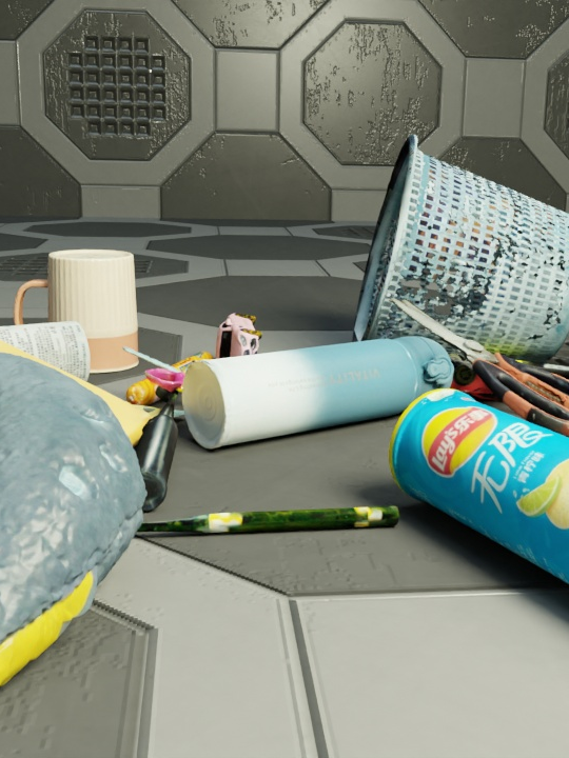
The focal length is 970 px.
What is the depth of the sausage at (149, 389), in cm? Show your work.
Opposite edges: (126, 399), (212, 356)
Actual size across the line of sight ≈ 8.4 cm
Apparent size = √((212 − 126)² + (399 − 356)²) = 96 px
Distance = focal length × actual size / apparent size = 970 × 8.4 / 96 = 84.9 cm
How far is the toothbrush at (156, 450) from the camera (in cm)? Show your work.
Opposite edges: (167, 391), (142, 511)
Actual size across the line of sight ≈ 8.4 cm
Apparent size = √((167 − 142)² + (511 − 391)²) = 123 px
Distance = focal length × actual size / apparent size = 970 × 8.4 / 123 = 66.2 cm
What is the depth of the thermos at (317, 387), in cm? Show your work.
Opposite edges: (182, 406), (454, 370)
Actual size across the line of sight ≈ 21.0 cm
Apparent size = √((454 − 182)² + (406 − 370)²) = 274 px
Distance = focal length × actual size / apparent size = 970 × 21.0 / 274 = 74.3 cm
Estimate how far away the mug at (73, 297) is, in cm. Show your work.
Opposite edges: (13, 313), (137, 313)
Actual size across the line of sight ≈ 11.8 cm
Apparent size = 137 − 13 = 124 px
Distance = focal length × actual size / apparent size = 970 × 11.8 / 124 = 92.3 cm
